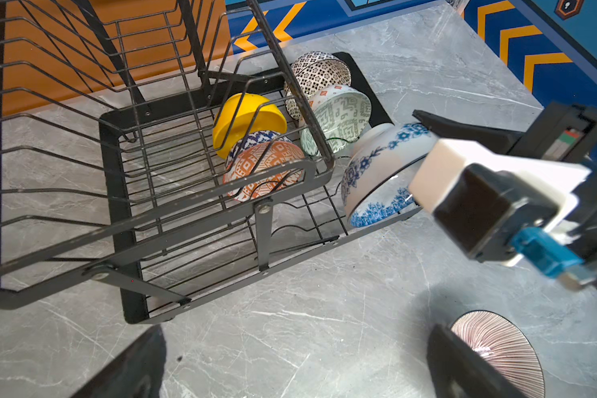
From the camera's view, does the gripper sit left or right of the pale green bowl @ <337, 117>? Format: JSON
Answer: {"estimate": "left"}
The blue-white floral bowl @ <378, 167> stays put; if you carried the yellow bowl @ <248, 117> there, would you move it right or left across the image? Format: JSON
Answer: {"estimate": "right"}
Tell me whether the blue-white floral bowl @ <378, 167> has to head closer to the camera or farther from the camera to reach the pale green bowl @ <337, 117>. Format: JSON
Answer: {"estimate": "farther"}
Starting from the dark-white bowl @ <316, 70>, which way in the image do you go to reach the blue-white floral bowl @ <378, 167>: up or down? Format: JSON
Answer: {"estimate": "down"}
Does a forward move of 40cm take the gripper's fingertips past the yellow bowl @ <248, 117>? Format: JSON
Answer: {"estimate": true}
